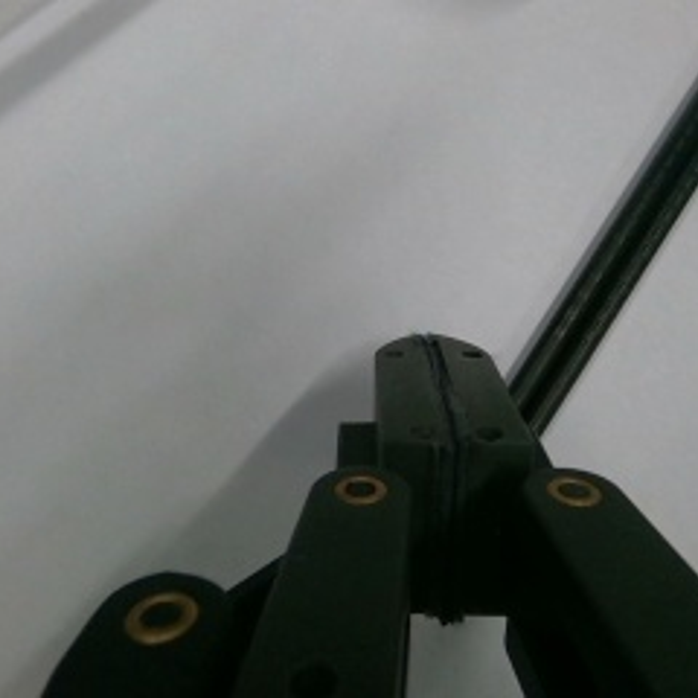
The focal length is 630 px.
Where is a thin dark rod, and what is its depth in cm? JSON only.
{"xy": [644, 216], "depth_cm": 13.4}
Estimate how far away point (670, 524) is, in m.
0.112
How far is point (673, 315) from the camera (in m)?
0.126
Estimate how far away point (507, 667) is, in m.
0.094
